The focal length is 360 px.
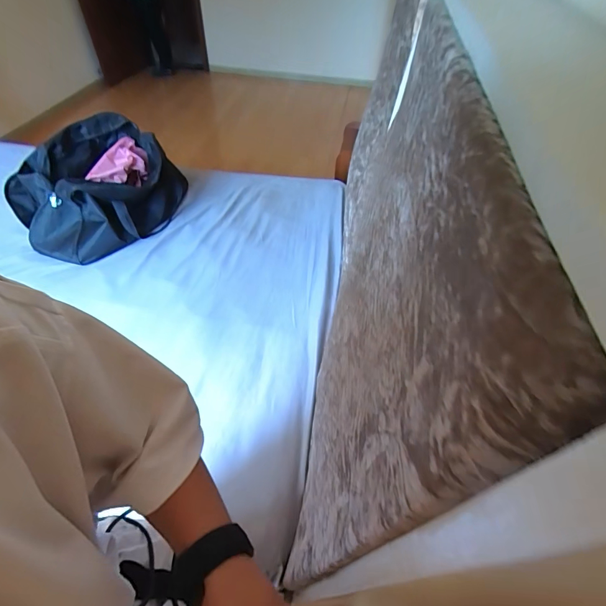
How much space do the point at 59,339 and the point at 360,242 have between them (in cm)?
44.6

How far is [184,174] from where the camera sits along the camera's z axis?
1.540 m

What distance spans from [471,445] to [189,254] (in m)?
1.281

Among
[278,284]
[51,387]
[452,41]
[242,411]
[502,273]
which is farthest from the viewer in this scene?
[278,284]

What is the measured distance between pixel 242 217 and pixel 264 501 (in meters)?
0.992

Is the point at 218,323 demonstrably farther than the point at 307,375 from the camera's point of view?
Yes

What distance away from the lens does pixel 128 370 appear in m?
0.296

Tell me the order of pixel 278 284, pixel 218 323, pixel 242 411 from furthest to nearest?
1. pixel 278 284
2. pixel 218 323
3. pixel 242 411

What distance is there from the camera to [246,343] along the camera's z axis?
103.9 cm

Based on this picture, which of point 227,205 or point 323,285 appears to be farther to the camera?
point 227,205

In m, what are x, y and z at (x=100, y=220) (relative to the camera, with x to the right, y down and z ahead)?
(-0.714, -0.288, 1.247)

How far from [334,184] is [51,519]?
150.7 cm

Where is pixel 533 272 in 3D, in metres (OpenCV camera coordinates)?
(0.082, -0.011, 0.130)

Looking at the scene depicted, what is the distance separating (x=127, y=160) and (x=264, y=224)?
61.4cm

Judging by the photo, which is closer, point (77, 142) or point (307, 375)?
point (307, 375)

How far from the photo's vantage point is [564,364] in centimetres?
11.1

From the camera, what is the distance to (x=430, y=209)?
0.873 feet

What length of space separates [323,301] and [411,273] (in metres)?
0.866

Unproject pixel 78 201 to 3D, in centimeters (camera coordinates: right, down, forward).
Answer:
(-77.5, -34.8, 121.8)

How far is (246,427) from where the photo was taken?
88.0 cm

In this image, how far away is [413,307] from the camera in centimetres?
26.8

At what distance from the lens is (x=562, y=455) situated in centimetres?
11.2

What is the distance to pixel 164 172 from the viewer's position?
141.9cm
